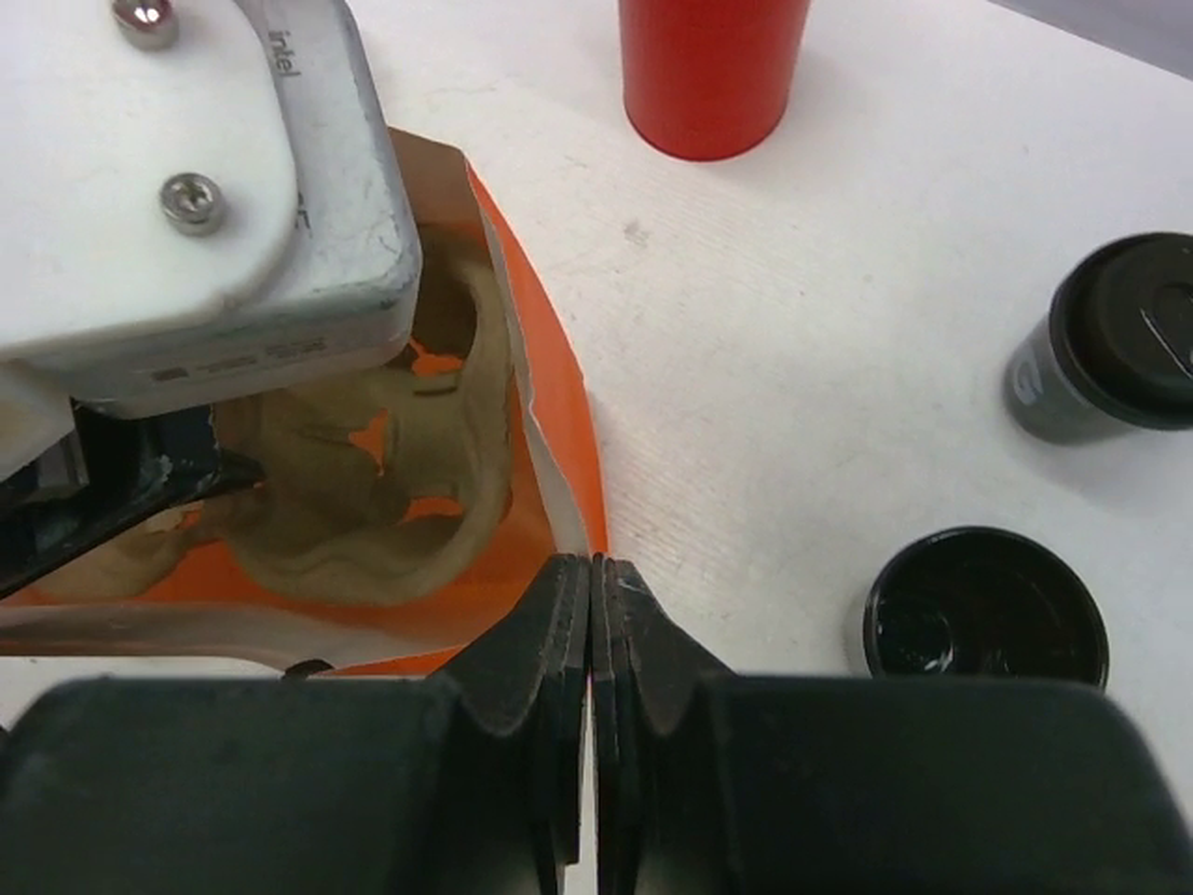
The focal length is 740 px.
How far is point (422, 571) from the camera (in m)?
0.200
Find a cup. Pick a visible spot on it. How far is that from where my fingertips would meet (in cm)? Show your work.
Where the fingertips would meet: at (578, 537), depth ~ 14.9 cm
Cup: at (1104, 368), depth ~ 30.7 cm
Ahead = object depth - fingertip depth = 30.7 - 14.9 = 15.8 cm
Right of the fingertips ~ 22.0 cm
Down from the fingertips ~ -5.1 cm
Total distance = sqrt(ahead**2 + right**2 + down**2) = sqrt(15.8**2 + 22.0**2 + (-5.1)**2) = 27.6 cm
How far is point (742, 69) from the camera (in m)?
0.389
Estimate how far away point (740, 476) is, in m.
0.408
